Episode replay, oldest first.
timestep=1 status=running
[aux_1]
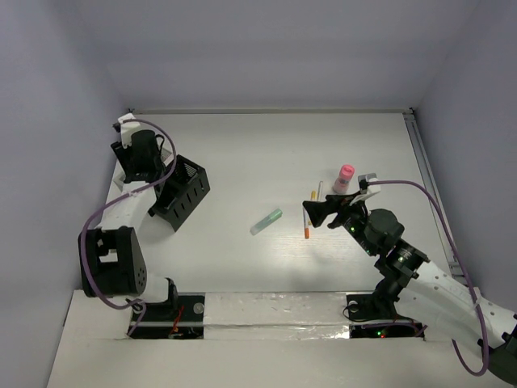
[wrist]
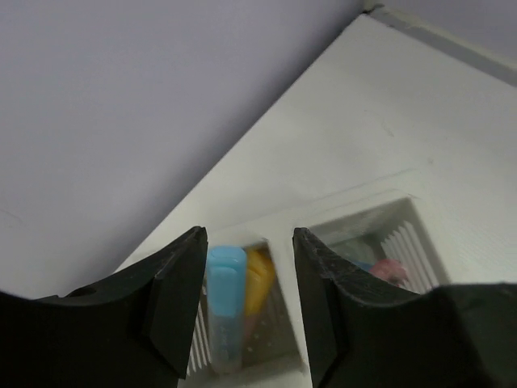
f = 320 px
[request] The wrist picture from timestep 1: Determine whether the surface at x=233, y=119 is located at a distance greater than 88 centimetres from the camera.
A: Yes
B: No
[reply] B: No
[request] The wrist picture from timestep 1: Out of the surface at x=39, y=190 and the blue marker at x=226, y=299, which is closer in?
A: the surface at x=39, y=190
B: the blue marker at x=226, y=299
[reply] B: the blue marker at x=226, y=299
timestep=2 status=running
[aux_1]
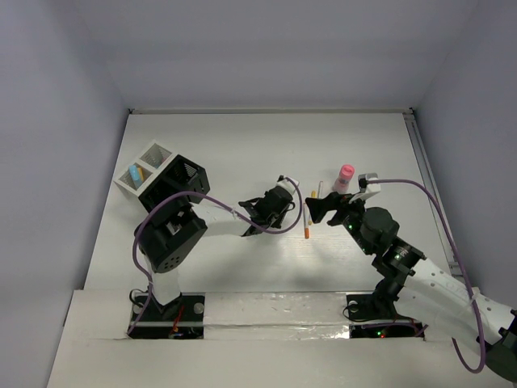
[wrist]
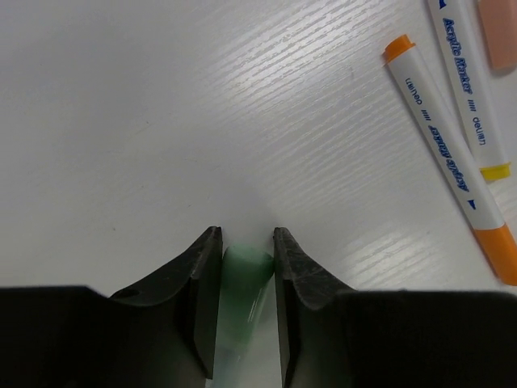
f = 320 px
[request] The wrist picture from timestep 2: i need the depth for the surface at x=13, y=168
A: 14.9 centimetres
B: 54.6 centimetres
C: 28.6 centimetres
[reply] A: 14.9 centimetres
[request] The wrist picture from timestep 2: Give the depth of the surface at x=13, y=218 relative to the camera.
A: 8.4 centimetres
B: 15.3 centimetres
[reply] B: 15.3 centimetres
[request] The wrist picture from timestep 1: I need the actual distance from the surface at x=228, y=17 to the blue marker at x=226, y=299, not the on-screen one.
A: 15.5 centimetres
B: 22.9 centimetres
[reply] B: 22.9 centimetres
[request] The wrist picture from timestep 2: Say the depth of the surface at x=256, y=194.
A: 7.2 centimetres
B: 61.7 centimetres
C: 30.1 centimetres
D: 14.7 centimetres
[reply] D: 14.7 centimetres
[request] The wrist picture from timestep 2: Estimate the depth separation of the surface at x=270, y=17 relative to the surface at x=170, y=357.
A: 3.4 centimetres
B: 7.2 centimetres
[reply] B: 7.2 centimetres
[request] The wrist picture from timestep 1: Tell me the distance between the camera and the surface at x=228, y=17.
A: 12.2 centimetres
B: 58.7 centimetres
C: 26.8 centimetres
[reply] C: 26.8 centimetres
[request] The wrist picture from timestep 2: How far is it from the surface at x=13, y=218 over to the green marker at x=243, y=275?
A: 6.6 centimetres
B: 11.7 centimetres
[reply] B: 11.7 centimetres
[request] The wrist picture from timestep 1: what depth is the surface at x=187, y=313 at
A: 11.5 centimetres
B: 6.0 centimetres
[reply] A: 11.5 centimetres
